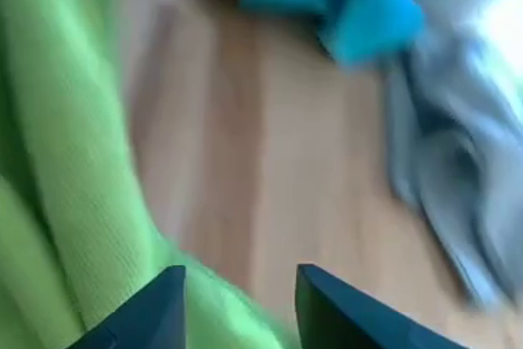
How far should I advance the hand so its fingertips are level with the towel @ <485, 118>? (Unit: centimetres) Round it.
21 centimetres in the pointing direction.
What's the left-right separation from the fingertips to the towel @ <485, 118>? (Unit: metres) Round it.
Just about 0.18 metres right.
